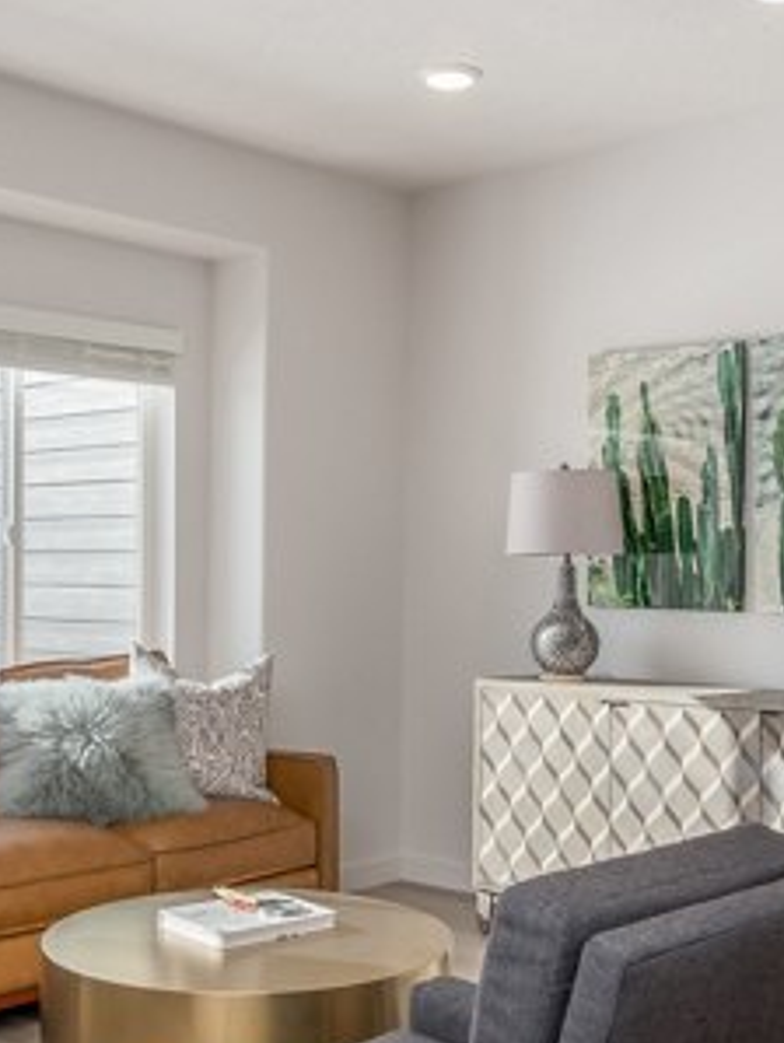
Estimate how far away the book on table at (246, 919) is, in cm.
322.9
